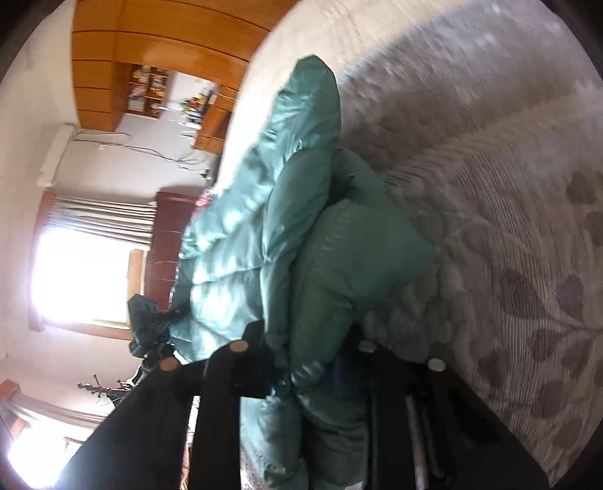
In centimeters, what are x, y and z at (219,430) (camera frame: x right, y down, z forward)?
(-2.1, 4.8, 4.4)

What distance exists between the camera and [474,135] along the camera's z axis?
10.2 centimetres

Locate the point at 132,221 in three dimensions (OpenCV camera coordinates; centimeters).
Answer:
(-200.8, -31.2, 219.4)

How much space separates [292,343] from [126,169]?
344.0cm

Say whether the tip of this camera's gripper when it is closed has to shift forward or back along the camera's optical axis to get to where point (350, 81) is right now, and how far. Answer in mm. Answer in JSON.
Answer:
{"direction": "forward", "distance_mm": 79}

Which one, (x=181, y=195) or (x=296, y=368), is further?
(x=181, y=195)

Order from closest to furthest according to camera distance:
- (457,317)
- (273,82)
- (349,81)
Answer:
(457,317)
(349,81)
(273,82)

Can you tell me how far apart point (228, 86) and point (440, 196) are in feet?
8.111

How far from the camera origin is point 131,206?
7.276 ft

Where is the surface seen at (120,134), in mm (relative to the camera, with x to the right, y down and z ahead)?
(-2633, -1661, 2281)

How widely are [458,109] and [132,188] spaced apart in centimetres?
329.7

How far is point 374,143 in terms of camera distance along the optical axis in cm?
17.5

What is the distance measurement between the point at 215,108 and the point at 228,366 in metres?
2.760

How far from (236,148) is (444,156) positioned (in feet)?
1.714

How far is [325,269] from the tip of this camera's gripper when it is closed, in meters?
0.047

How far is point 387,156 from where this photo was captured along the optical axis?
6.40 inches

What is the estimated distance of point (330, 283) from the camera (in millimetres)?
92

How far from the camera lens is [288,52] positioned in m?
0.402

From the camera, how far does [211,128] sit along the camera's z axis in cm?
244.6

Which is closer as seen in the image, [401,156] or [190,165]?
[401,156]

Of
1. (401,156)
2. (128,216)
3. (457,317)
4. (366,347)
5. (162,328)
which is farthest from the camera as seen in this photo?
(128,216)

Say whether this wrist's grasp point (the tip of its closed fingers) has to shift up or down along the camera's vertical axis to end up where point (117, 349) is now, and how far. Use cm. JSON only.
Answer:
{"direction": "down", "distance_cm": 121.3}

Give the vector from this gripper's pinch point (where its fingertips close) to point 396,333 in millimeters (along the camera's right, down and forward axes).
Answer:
(61, 19, 3)

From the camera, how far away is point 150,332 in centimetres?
33.2

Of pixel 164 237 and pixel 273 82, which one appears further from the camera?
pixel 164 237

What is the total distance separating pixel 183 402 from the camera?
61 millimetres

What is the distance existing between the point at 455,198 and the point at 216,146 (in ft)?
10.757
